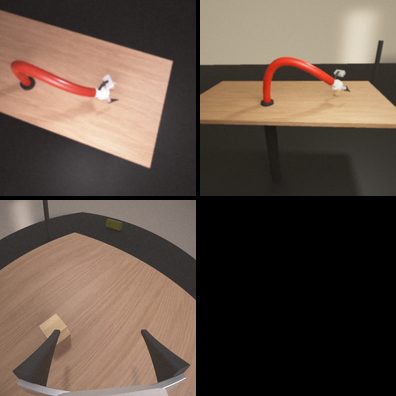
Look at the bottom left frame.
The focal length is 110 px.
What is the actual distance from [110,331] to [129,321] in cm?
4.3

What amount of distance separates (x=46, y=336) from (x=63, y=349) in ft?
0.141

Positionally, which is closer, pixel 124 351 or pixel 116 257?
pixel 124 351

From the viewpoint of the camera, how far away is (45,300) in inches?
7.95

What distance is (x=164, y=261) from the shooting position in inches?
72.44

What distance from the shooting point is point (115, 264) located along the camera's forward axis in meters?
0.297

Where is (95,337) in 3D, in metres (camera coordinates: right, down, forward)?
(-0.003, 0.067, 0.170)

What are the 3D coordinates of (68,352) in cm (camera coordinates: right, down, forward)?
(-4.6, 8.7, 15.1)

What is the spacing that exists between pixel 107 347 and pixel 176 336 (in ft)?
0.522

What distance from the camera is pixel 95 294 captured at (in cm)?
22.4

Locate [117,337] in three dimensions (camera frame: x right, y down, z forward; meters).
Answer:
(0.035, 0.069, 0.174)

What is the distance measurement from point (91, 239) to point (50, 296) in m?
0.305

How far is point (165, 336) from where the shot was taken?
7.06 inches

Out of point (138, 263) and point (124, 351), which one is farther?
point (138, 263)

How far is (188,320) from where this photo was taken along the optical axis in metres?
0.206

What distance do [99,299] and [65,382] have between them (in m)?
0.168

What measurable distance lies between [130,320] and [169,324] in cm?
10.0

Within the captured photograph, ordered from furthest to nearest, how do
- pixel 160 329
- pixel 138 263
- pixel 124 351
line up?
pixel 138 263 > pixel 160 329 > pixel 124 351

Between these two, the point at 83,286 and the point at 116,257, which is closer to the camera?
the point at 83,286

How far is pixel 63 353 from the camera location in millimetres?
148

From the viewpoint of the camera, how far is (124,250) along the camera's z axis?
182.5 cm

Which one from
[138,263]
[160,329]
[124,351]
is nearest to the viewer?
[124,351]

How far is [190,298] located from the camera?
0.838 ft
